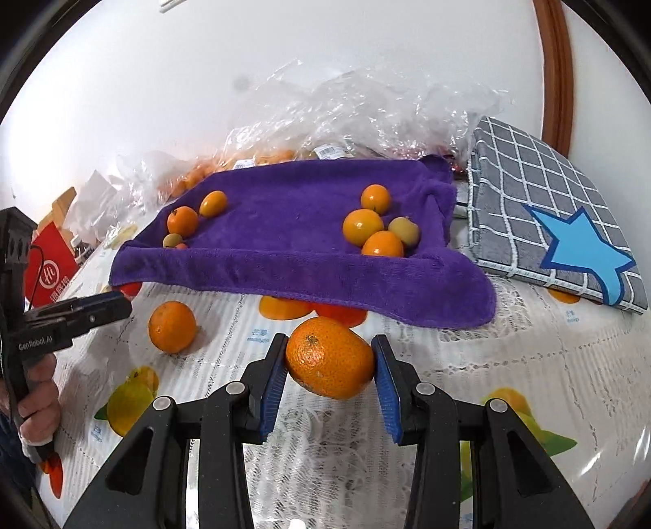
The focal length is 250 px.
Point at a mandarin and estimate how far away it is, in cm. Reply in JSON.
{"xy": [328, 363], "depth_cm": 9.8}
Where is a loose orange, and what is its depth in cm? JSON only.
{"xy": [172, 326], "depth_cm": 15.0}
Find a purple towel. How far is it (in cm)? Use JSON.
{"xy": [293, 240], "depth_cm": 24.0}
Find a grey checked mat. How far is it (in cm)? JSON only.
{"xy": [529, 195], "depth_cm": 22.0}
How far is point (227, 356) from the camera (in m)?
0.158
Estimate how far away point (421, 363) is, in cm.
13.7
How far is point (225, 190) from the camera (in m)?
0.352
